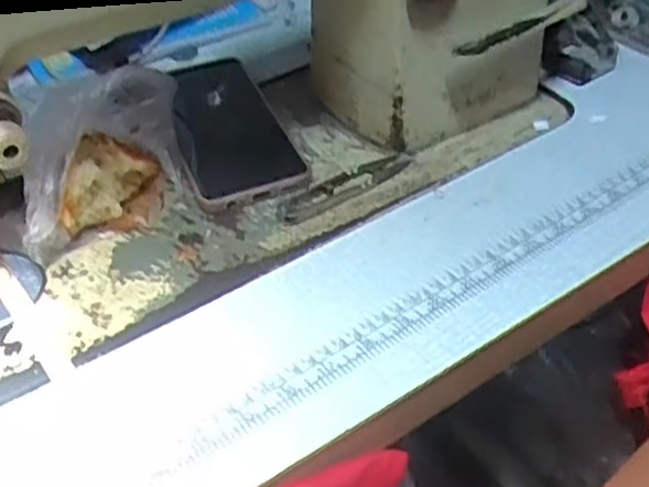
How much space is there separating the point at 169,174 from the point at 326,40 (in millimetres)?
137

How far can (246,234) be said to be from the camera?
0.491 meters

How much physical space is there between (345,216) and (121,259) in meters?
0.137

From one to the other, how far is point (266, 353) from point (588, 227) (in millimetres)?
215

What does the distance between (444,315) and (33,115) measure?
25.4 cm

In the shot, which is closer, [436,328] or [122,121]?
[436,328]

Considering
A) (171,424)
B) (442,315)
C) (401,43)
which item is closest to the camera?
(171,424)

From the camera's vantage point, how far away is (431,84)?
50.4 cm

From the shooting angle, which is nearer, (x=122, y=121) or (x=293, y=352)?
(x=293, y=352)

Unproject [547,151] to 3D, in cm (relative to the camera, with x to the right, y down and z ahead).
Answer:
(14.7, -6.1, 52.3)

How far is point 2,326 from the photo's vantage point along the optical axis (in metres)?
0.441

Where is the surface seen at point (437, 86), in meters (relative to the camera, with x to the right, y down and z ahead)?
(0.073, -0.100, 0.508)

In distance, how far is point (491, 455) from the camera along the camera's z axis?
1135 millimetres

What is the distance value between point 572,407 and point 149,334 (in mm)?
854

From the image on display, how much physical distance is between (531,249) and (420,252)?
67 millimetres

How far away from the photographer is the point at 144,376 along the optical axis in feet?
1.352

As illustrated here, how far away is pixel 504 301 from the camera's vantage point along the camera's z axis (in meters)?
0.440

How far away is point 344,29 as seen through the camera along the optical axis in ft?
1.647

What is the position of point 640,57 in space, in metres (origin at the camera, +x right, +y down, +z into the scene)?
(0.230, -0.135, 0.576)

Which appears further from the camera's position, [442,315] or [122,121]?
[122,121]

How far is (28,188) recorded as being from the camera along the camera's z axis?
44.5 centimetres

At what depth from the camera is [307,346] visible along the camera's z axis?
0.423 meters

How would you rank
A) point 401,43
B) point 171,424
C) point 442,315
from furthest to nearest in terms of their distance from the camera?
point 401,43 > point 442,315 > point 171,424
